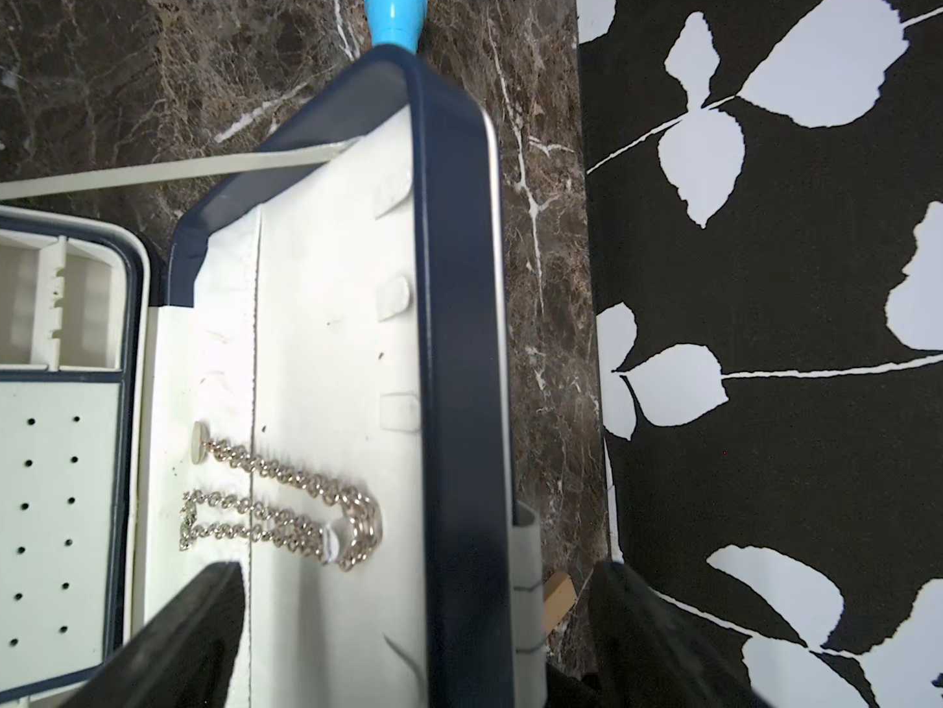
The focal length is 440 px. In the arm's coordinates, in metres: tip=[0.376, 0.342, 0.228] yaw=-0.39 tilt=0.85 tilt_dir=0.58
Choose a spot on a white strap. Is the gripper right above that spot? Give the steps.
White strap: pixel (262, 160)
Where the gripper would land: (389, 566)
Error right in the picture ~ -0.029 m
Error up in the picture ~ 0.108 m
Picture right, in the arm's axes = (cos(yaw), sin(yaw)) = (cos(-0.39), sin(-0.39)) = (0.925, -0.380)
Picture up, in the arm's axes = (-sin(yaw), cos(yaw)) = (0.380, 0.925)
Move = error right * picture right + error up * picture up = -0.029 * (0.925, -0.380) + 0.108 * (0.380, 0.925) = (0.014, 0.111) m
New position = tip + move = (0.376, 0.342) + (0.014, 0.111) = (0.390, 0.453) m
Length of the move = sqrt(0.014**2 + 0.111**2) = 0.112 m
Lined up (within 0.02 m)? 0.112 >= 0.02, so no
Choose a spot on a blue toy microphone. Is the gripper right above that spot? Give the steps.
Blue toy microphone: pixel (397, 0)
Where the gripper would land: (389, 566)
Error right in the picture ~ 0.080 m
Error up in the picture ~ 0.321 m
Picture right, in the arm's axes = (cos(yaw), sin(yaw)) = (cos(-0.39), sin(-0.39)) = (0.925, -0.380)
Picture up, in the arm's axes = (-sin(yaw), cos(yaw)) = (0.380, 0.925)
Move = error right * picture right + error up * picture up = 0.080 * (0.925, -0.380) + 0.321 * (0.380, 0.925) = (0.196, 0.267) m
New position = tip + move = (0.376, 0.342) + (0.196, 0.267) = (0.572, 0.609) m
Length of the move = sqrt(0.196**2 + 0.267**2) = 0.331 m
Lined up (within 0.02 m)? 0.331 >= 0.02, so no
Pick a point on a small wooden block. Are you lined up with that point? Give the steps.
Small wooden block: pixel (561, 592)
Where the gripper would land: (389, 566)
Error right in the picture ~ 0.284 m
Error up in the picture ~ -0.102 m
Picture right, in the arm's axes = (cos(yaw), sin(yaw)) = (cos(-0.39), sin(-0.39)) = (0.925, -0.380)
Picture up, in the arm's axes = (-sin(yaw), cos(yaw)) = (0.380, 0.925)
Move = error right * picture right + error up * picture up = 0.284 * (0.925, -0.380) + (-0.102) * (0.380, 0.925) = (0.224, -0.202) m
New position = tip + move = (0.376, 0.342) + (0.224, -0.202) = (0.600, 0.140) m
Length of the move = sqrt(0.224**2 + (-0.202)**2) = 0.302 m
Lined up (within 0.02 m)? 0.302 >= 0.02, so no
